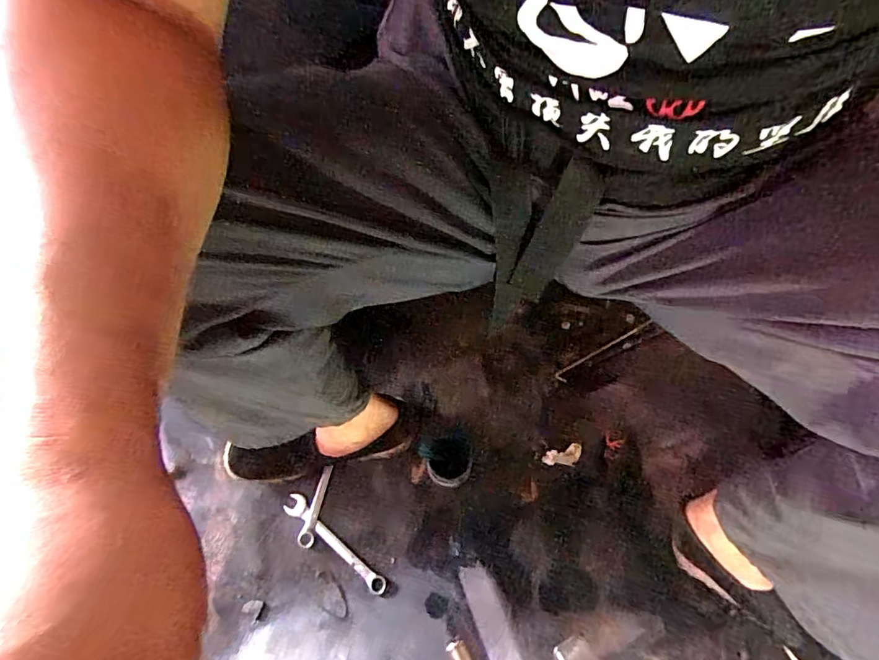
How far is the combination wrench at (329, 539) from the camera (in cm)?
64.1
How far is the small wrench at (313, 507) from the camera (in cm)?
66.1
